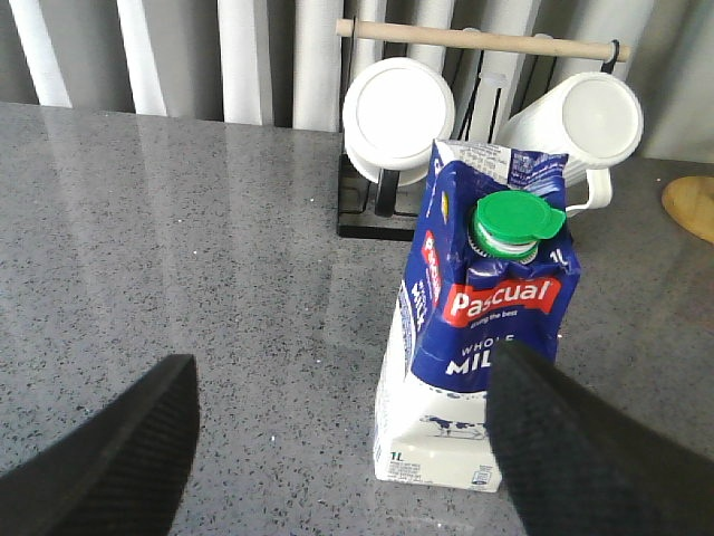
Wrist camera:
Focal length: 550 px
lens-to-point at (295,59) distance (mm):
629
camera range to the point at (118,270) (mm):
456
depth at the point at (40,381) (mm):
371
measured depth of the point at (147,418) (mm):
84
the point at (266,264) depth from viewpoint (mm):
478
